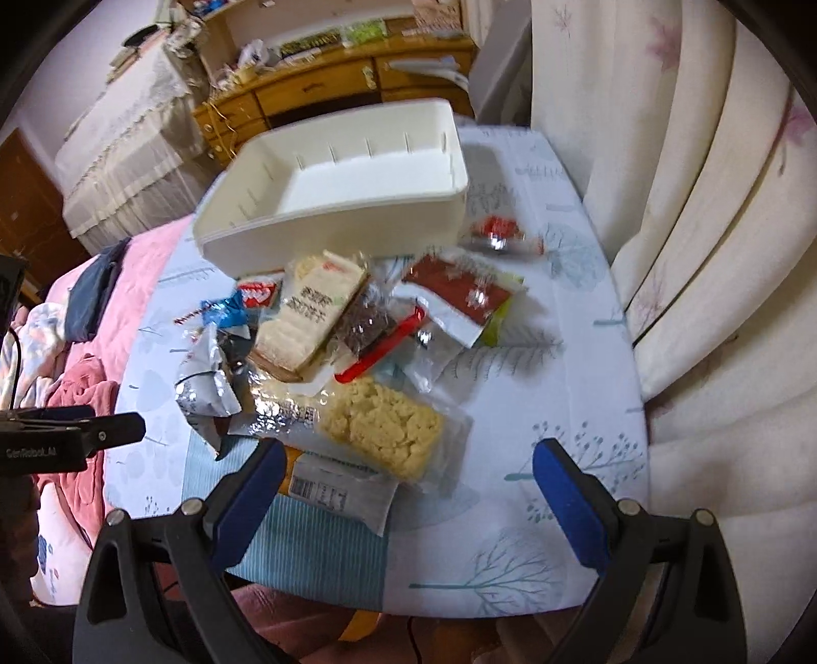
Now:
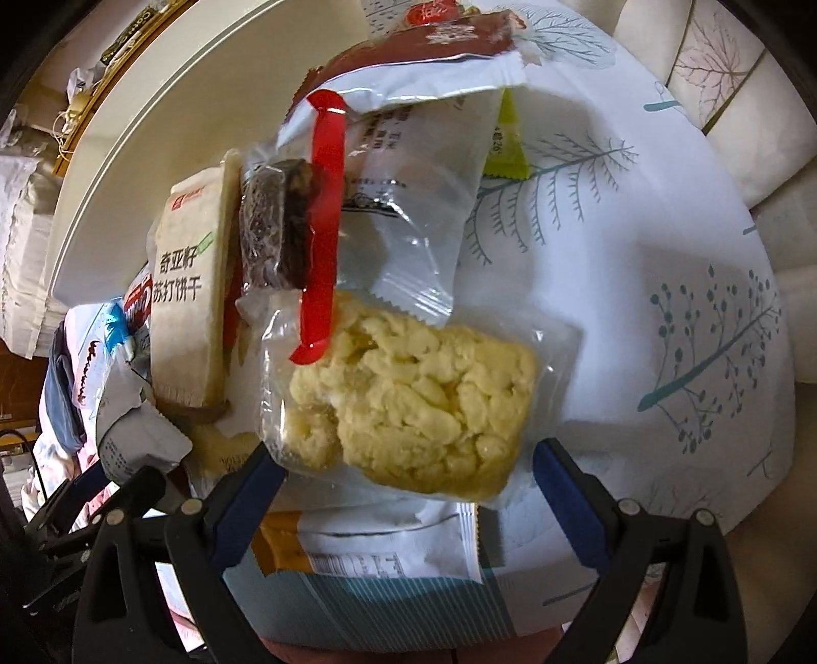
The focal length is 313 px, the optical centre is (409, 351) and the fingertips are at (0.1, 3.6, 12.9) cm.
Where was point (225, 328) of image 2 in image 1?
[320, 346]
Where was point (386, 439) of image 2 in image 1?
[372, 430]
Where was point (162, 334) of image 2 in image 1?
[283, 325]
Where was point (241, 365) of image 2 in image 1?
[319, 367]
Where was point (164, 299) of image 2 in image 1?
[296, 309]
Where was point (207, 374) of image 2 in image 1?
[303, 359]
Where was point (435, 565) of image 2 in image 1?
[363, 508]
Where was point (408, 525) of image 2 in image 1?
[363, 478]
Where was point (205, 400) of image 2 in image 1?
[294, 369]
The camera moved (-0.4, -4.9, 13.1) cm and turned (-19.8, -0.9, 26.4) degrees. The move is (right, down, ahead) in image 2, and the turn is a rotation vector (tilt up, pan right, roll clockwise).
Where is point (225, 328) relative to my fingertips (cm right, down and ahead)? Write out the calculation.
In image 1: (320, 346)
Lens distortion: too large to triangulate
Depth by eye ≈ 11.7 cm
Right of the camera ≈ -7.8 cm
Down from the camera ≈ -1.0 cm
From the fingertips = (right, down, depth) − fingertips = (-7.8, -1.0, 11.7) − (0.1, 3.6, 12.9) = (-7.9, -4.6, -1.2) cm
Between the fingers? no
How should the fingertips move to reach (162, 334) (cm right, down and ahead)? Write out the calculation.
In image 1: (283, 325)
Lens distortion: too large to triangulate
Depth by eye ≈ 11.9 cm
Right of the camera ≈ -12.2 cm
Down from the camera ≈ -0.8 cm
From the fingertips = (right, down, depth) − fingertips = (-12.2, -0.8, 11.9) − (0.1, 3.6, 12.9) = (-12.3, -4.4, -1.0) cm
Between the fingers? no
